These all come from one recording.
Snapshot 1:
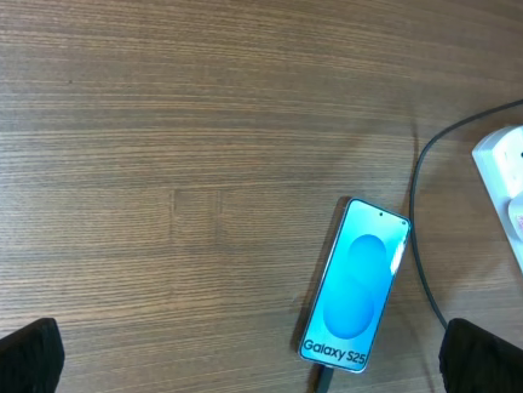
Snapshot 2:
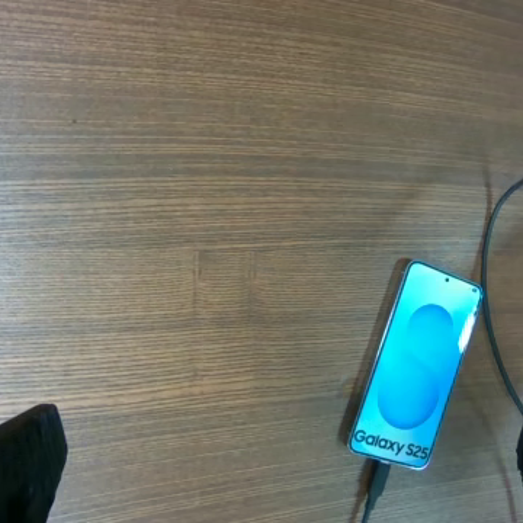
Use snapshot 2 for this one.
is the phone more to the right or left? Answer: right
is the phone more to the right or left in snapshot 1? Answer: right
